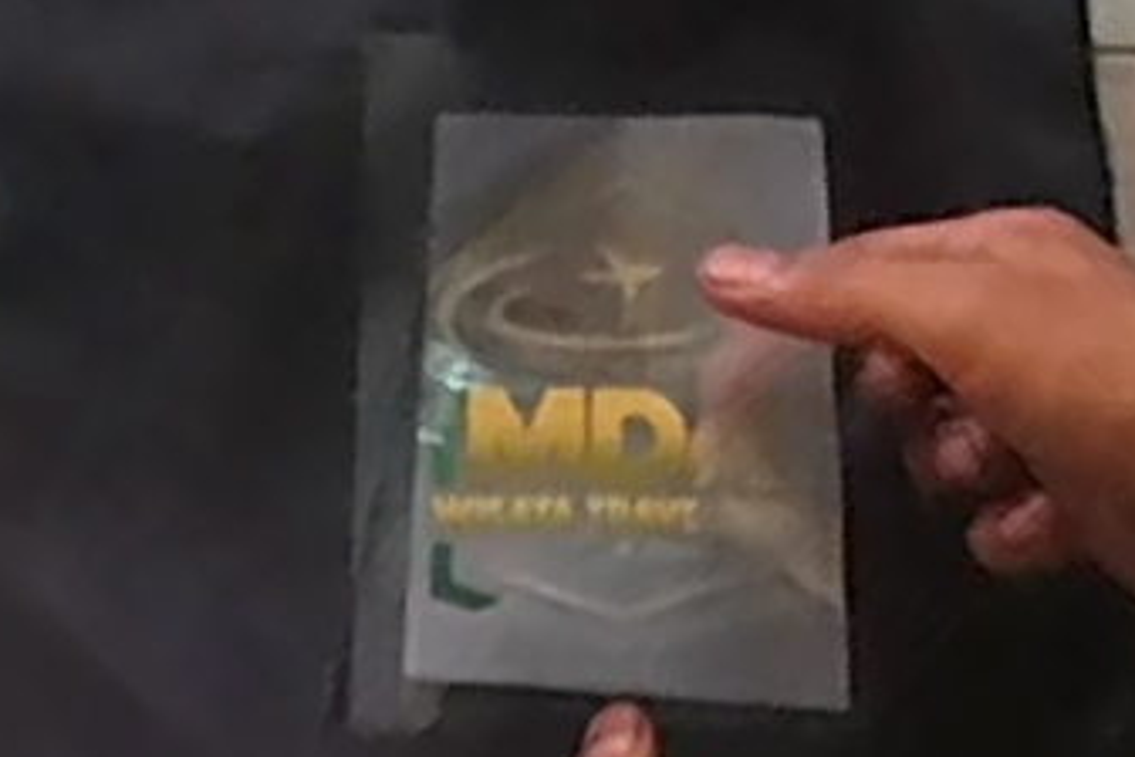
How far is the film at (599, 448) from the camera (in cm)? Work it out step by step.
Edge pixels: (624, 117), (624, 696)
True size ~ 12.9 cm
Size in pixels = 696 - 117 = 579 px
Focal length ~ 2060 px
Depth = focal length * true size / size in pixels = 2060 * 12.9 / 579 = 45.9 cm
